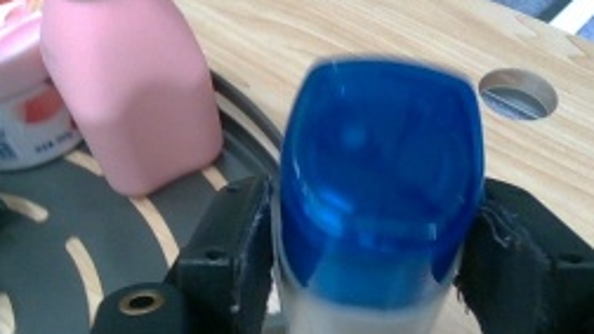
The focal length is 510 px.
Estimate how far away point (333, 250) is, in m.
0.080
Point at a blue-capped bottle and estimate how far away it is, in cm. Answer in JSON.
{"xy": [397, 252], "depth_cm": 7.9}
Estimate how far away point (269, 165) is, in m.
0.286
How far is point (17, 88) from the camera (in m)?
0.250
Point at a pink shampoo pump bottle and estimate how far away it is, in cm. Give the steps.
Pixel: (126, 62)
Endpoints: (51, 76), (180, 12)
Size in pixels = sqrt((180 - 51)**2 + (76 - 12)**2) = 144 px
Actual size ~ 6.1 cm
Distance from the camera = focal length * actual size / size in pixels = 510 * 6.1 / 144 = 21.6 cm
